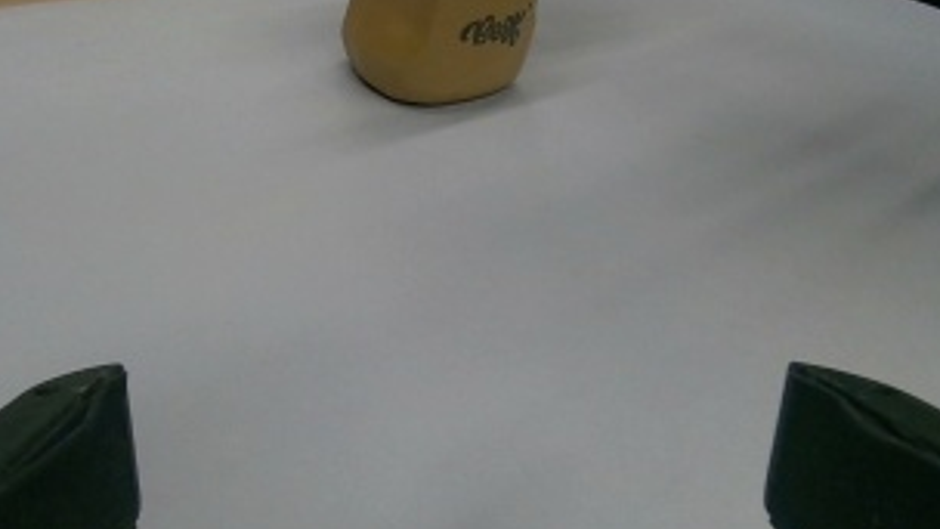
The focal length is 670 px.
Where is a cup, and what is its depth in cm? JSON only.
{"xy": [437, 41], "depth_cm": 27.0}
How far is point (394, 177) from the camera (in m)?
0.252
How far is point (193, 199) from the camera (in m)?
0.229
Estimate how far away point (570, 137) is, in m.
0.289
